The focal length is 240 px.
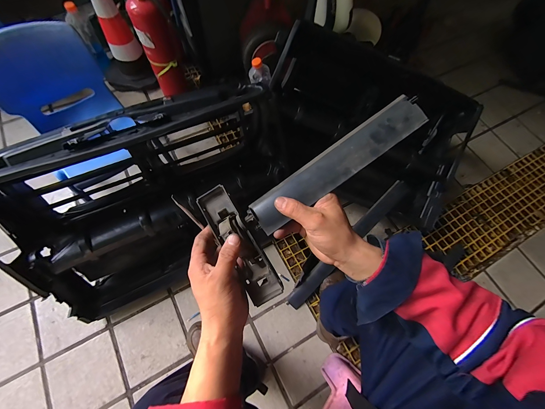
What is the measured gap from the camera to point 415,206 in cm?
98.1

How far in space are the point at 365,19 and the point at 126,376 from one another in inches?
71.67

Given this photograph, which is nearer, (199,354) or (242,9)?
(199,354)

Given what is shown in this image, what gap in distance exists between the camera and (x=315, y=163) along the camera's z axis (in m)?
0.342

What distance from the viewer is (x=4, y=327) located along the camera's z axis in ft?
2.597

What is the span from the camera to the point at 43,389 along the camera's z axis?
74.4cm

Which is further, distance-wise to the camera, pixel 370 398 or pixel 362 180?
pixel 362 180

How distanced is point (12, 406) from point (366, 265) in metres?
1.138

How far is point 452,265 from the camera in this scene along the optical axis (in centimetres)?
98.3

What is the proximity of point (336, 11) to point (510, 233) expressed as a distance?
4.033 ft

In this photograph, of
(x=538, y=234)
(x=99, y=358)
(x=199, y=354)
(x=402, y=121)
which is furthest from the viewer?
(x=538, y=234)

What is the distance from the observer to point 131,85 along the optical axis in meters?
1.217

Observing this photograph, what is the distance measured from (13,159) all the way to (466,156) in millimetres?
1680

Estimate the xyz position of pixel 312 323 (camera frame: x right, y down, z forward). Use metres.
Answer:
(0.146, 0.431, 0.856)

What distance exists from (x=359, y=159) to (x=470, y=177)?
3.841ft

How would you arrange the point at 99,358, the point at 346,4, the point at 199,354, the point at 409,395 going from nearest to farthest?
the point at 199,354 < the point at 409,395 < the point at 99,358 < the point at 346,4

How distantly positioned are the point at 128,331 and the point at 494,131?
6.365ft

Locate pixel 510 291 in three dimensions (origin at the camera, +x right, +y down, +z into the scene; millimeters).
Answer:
(964, 351, 960)

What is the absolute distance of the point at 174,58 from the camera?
103.8 centimetres

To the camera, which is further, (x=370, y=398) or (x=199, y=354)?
(x=370, y=398)

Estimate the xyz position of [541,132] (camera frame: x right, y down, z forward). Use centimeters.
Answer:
(149.0, -39.8, 131.4)

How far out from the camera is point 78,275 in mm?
788

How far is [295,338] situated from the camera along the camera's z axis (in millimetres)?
840
